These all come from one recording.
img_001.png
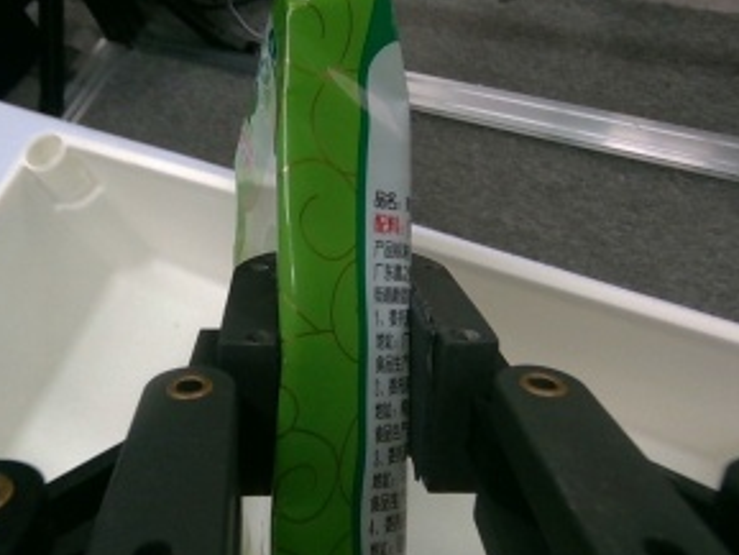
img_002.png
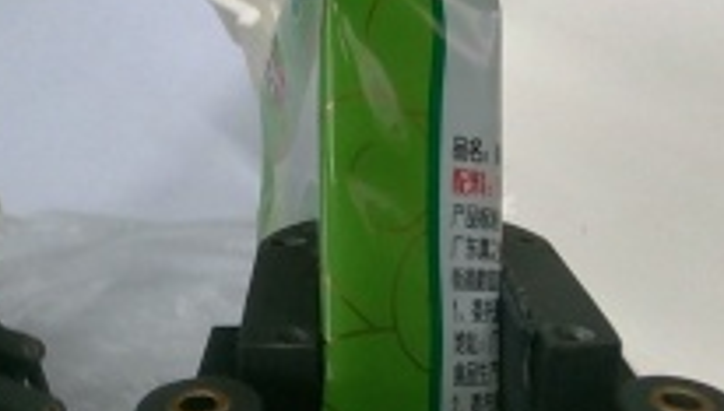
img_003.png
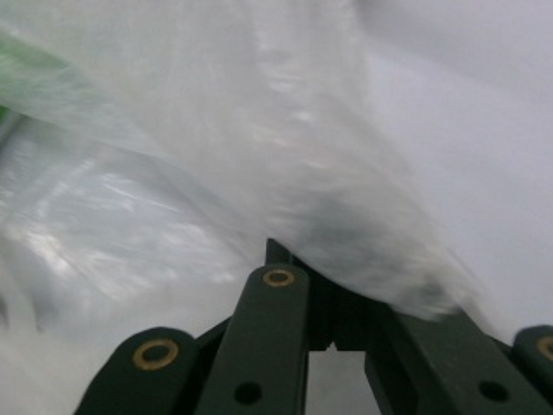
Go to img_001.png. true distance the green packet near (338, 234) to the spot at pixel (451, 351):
2.3 cm
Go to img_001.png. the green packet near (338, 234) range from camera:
8.1 cm
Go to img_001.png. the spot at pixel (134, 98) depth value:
129.9 cm
